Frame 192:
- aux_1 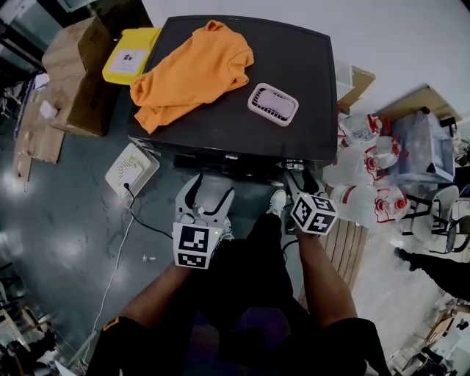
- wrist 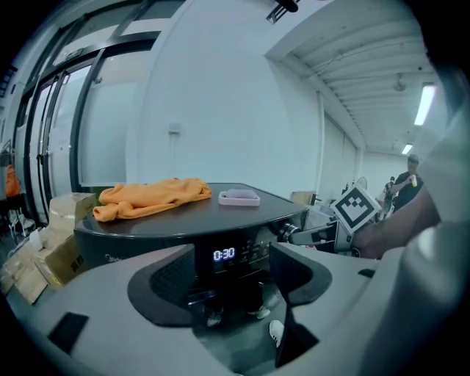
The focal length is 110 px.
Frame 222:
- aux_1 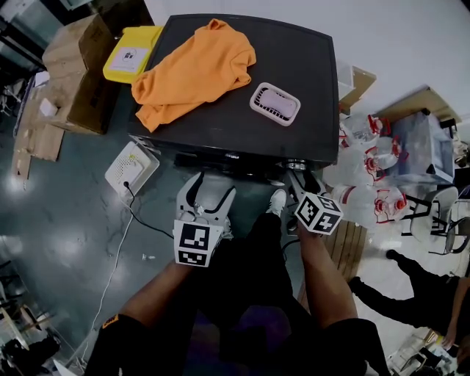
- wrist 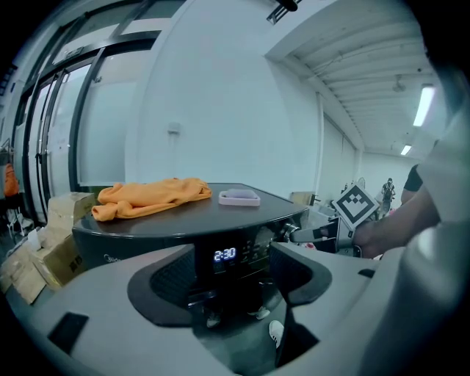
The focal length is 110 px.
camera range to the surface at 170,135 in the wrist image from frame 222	734 mm
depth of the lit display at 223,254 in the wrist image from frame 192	186 mm
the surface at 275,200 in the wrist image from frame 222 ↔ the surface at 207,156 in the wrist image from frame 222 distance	695 mm
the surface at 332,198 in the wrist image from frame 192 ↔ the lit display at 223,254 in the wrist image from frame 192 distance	3294 mm
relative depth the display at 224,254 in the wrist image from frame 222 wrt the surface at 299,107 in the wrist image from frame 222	-965 mm
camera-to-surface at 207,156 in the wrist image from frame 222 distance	877 mm
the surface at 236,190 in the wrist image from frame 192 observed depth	348 mm
